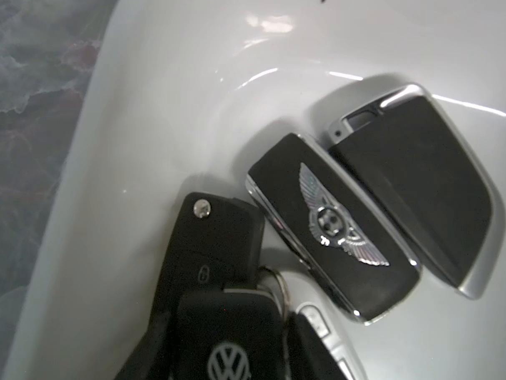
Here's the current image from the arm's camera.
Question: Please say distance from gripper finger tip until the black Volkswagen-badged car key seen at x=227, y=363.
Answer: 20 millimeters

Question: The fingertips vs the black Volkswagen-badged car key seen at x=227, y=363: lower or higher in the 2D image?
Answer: higher

